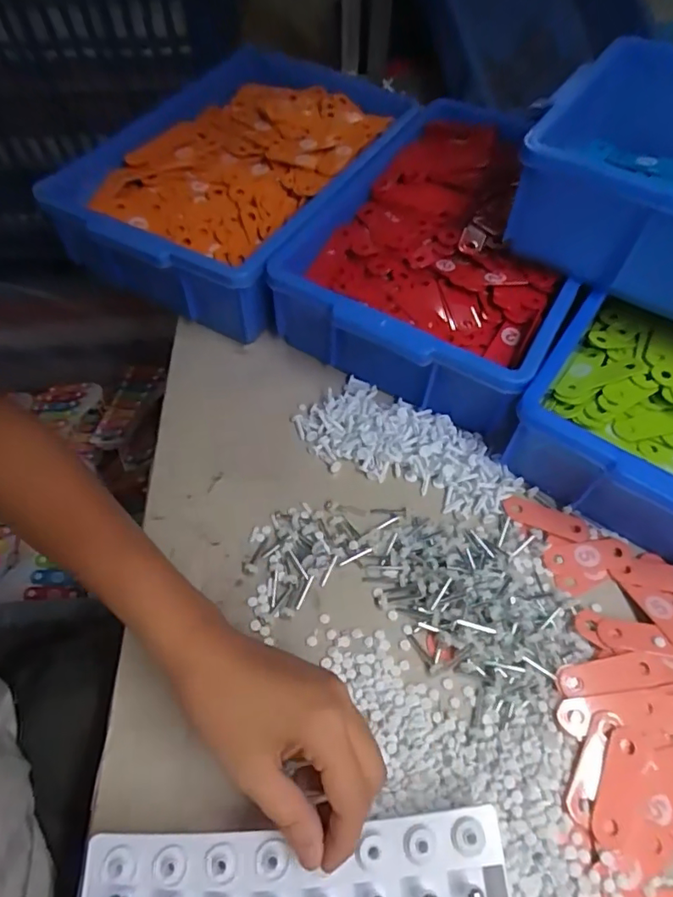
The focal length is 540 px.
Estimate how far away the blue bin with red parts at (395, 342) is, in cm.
54.1
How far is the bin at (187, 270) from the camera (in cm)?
57.4
